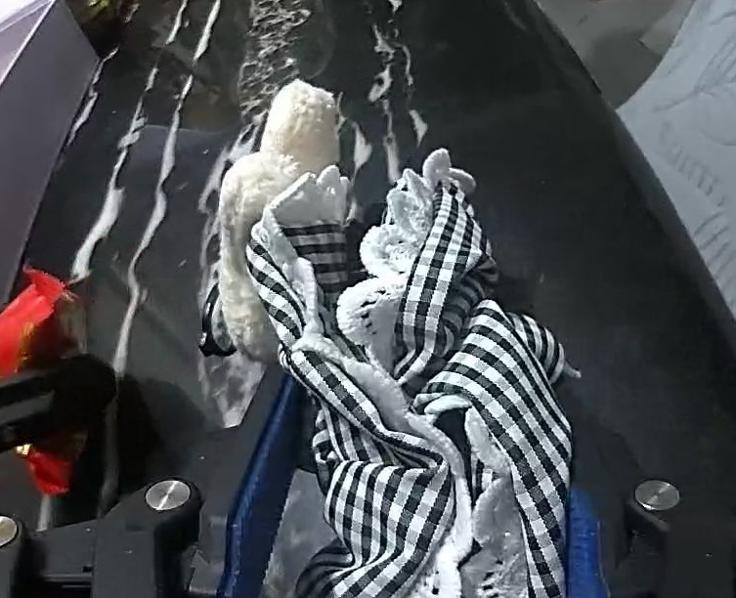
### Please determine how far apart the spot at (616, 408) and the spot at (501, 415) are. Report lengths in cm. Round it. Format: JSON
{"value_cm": 7}

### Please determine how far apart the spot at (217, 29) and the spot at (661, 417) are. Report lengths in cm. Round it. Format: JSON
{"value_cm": 31}

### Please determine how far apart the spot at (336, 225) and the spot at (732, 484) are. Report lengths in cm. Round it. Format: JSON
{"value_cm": 11}

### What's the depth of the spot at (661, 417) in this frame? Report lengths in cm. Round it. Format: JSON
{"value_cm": 13}

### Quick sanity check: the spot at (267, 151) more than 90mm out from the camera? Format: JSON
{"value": true}

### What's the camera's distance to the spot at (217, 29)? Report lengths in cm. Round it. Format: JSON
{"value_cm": 32}

